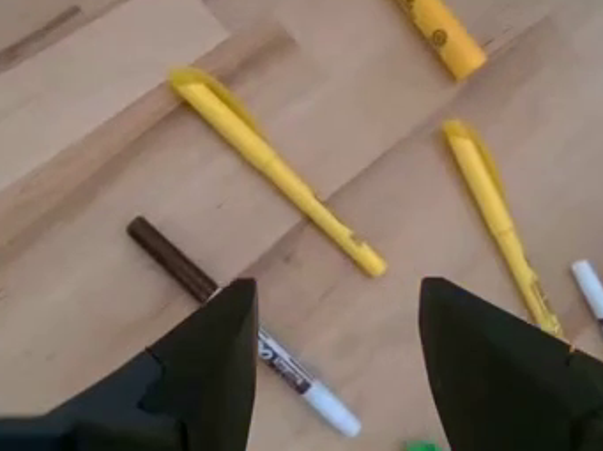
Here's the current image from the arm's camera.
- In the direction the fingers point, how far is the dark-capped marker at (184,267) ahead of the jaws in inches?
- 5.1 in
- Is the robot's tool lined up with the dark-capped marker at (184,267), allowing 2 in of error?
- no
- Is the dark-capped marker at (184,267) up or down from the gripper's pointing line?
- down
